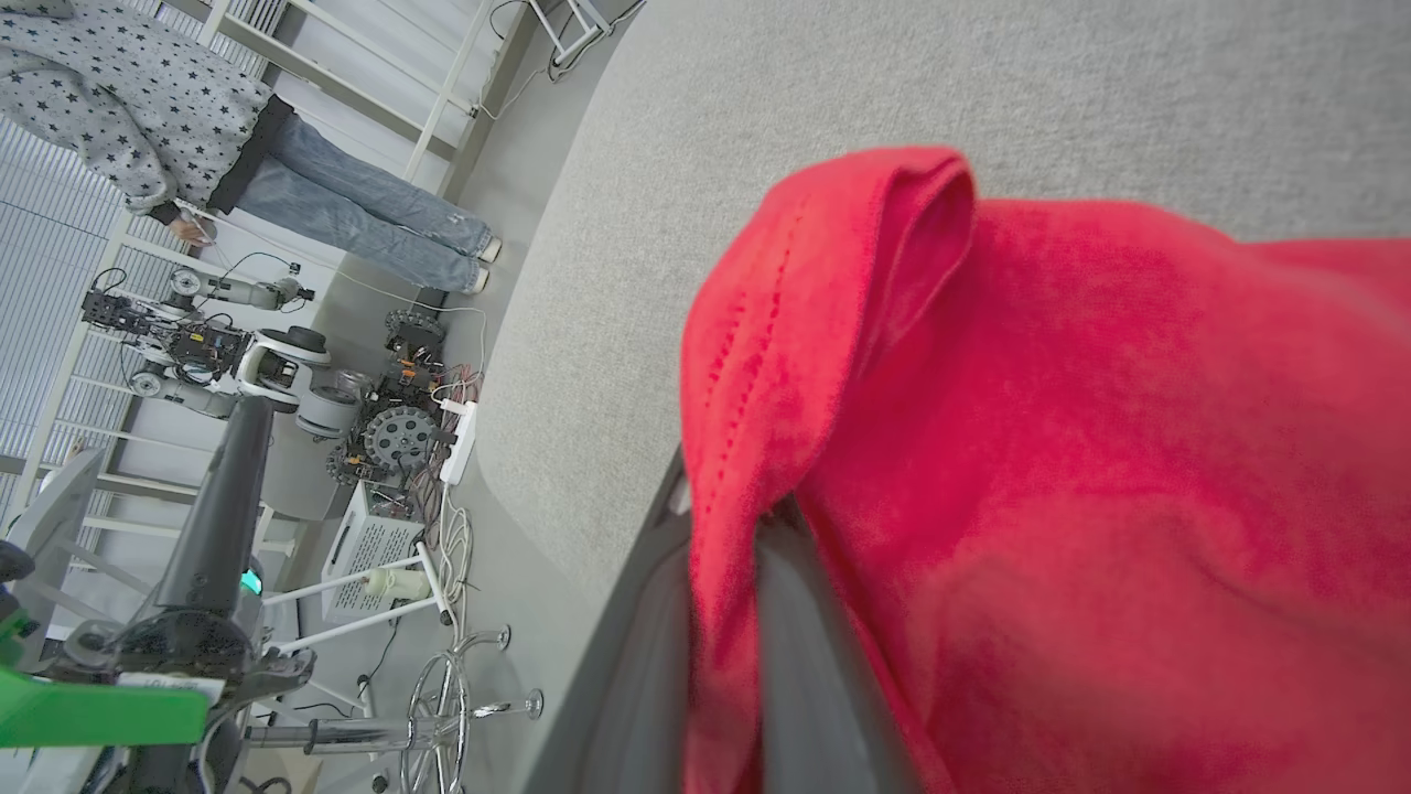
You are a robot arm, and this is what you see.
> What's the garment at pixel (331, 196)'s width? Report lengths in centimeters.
29.2 centimeters
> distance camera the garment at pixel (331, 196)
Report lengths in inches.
68.6 inches
